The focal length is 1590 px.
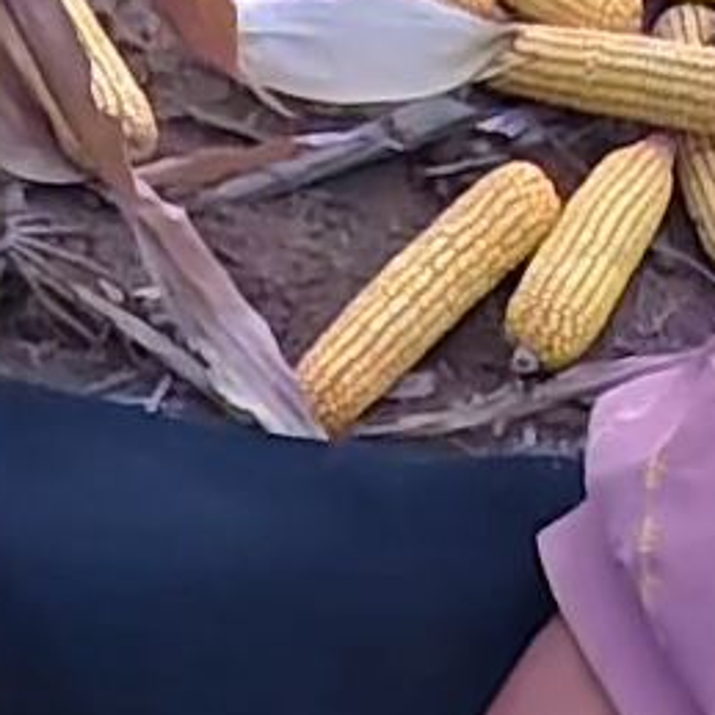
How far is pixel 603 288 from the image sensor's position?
3.019ft

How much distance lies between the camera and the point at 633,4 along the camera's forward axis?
1.027m

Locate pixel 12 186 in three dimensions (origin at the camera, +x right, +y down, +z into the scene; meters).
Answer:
(-0.209, -0.105, 0.976)

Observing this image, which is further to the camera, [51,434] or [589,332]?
[589,332]

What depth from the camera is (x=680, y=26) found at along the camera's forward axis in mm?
1036

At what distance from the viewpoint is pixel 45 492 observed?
1.347 feet

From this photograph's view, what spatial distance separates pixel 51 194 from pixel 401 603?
0.622 m

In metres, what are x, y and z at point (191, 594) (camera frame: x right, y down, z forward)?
(-0.042, 0.060, 0.414)

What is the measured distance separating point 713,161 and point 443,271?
0.618 ft

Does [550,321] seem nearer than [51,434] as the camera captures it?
No

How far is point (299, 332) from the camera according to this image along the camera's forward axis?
3.216 feet

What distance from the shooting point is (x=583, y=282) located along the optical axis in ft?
3.011

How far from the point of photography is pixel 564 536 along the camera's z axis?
15.60 inches

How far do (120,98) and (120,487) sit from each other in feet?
2.027

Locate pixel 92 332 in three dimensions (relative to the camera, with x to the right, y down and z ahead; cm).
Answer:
(-15.4, -1.5, 94.3)

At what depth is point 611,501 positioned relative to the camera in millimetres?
363

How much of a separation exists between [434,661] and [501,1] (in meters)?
0.695

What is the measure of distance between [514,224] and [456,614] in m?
0.541

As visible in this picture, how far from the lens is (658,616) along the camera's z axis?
348 mm

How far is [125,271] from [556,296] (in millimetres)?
260
